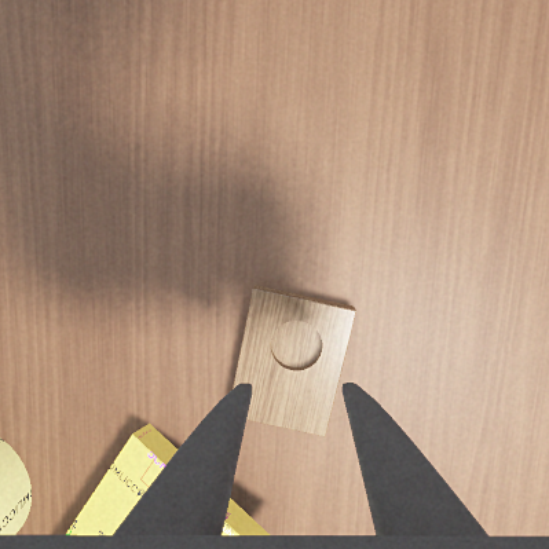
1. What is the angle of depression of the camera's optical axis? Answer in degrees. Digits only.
81
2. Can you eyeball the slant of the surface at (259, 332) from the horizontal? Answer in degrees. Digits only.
0
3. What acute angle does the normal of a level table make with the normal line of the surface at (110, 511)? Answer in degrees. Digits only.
15
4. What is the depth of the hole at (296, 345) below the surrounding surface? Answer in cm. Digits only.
0.5
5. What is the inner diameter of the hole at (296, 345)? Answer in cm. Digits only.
2.7
